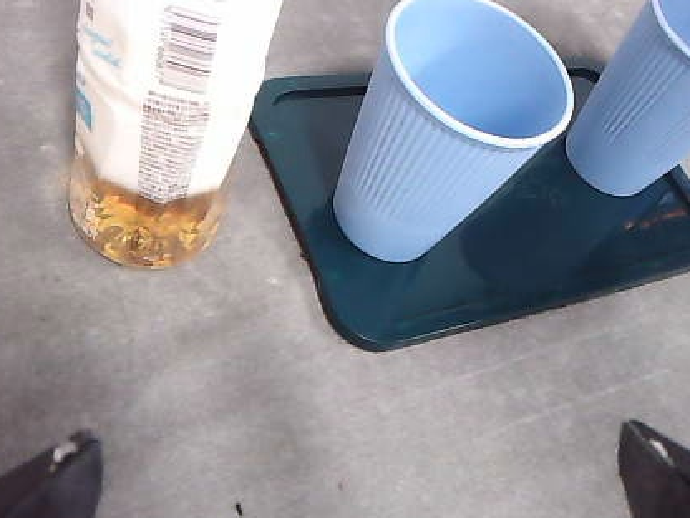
In a horizontally flipped print of this photo, which half, right or left, should you tell a friend to check for the part of the tray at pixel (551, 241)?
left
For someone facing the lens head-on, which arm, left or right, could reach the tray at pixel (551, 241) without crossing their body?
left
